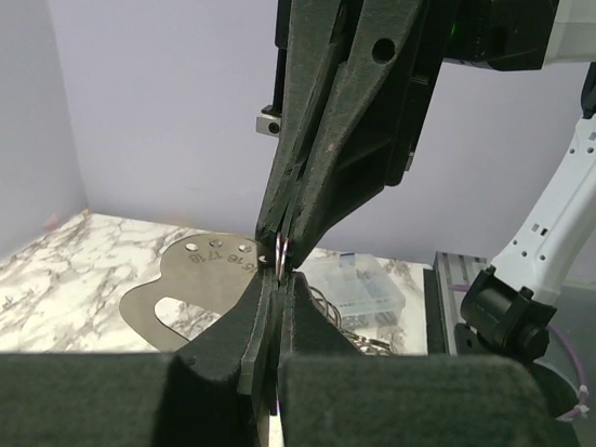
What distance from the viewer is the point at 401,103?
6.97 inches

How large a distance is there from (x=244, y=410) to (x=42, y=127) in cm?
88.6

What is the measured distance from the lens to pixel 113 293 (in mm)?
654

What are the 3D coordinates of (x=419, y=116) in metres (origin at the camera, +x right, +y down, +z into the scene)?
(0.053, -0.046, 0.184)

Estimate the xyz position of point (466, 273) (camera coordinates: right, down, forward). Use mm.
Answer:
(302, 89, 754)

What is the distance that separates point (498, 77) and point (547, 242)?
1.087 ft

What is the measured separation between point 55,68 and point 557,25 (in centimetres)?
82.0

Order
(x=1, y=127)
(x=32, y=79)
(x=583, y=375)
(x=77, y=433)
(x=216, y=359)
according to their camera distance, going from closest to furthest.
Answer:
1. (x=77, y=433)
2. (x=216, y=359)
3. (x=583, y=375)
4. (x=1, y=127)
5. (x=32, y=79)

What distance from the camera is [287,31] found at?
179 millimetres

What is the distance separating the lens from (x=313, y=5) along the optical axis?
0.153 meters

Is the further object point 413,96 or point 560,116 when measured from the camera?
point 560,116

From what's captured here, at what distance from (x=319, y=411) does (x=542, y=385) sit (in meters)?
0.612

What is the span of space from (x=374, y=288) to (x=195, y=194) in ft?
1.374

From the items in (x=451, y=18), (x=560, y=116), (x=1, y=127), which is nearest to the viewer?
(x=451, y=18)

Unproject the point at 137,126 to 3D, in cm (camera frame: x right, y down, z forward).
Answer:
(-31.0, -18.9, 82.3)

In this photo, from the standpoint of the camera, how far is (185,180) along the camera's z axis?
0.850 m

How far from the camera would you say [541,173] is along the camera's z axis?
2.294 ft

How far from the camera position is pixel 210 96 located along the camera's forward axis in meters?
0.766

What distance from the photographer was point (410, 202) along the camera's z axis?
76.8 cm

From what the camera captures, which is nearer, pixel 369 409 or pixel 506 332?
pixel 369 409

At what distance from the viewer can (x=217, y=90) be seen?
75.7 centimetres

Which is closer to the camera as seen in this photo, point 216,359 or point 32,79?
point 216,359

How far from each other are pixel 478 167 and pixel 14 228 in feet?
2.692
